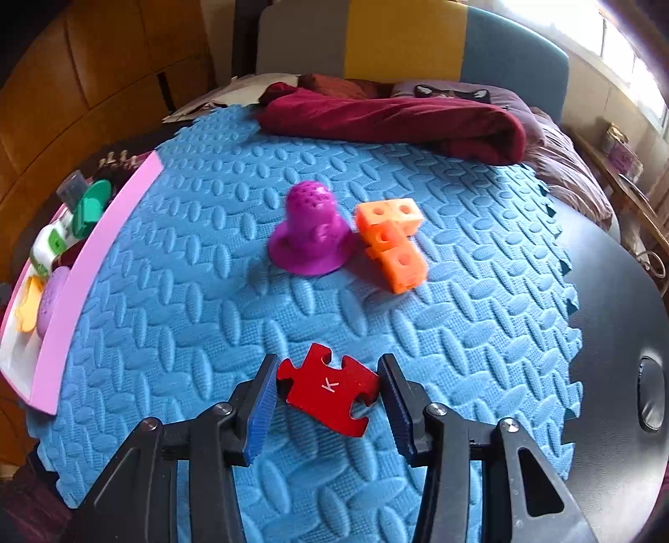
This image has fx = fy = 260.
| camera-to-pixel (400,222) distance (inches) | 6 |
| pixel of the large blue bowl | can't see any large blue bowl |
| blue embossed foam mat pixel | (208,301) |
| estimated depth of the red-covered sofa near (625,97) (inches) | not in the image |
| depth to pixel (468,315) (inches) | 6 |
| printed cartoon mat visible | no |
